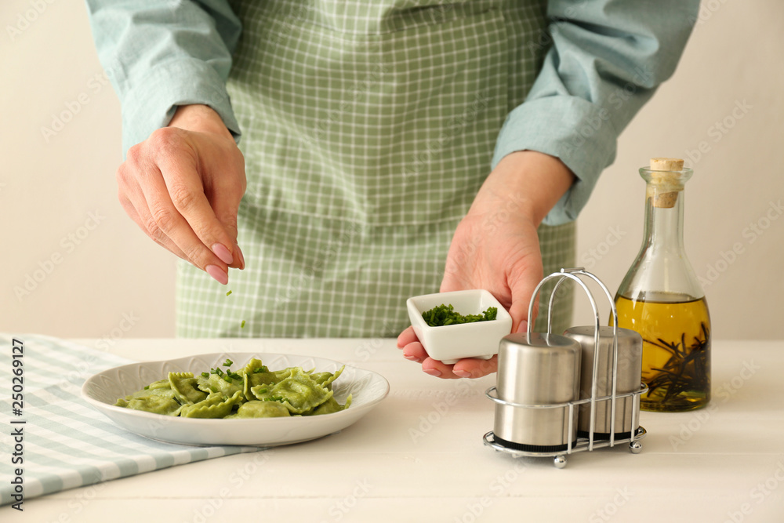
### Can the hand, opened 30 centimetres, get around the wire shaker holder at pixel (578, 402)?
Yes

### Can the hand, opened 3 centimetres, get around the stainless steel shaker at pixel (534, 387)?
No

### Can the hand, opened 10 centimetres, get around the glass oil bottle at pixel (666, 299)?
Yes

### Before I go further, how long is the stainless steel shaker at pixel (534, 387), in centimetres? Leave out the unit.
9.0

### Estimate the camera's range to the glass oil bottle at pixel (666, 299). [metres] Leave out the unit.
0.954

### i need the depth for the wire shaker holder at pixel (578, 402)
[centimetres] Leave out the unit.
84.1

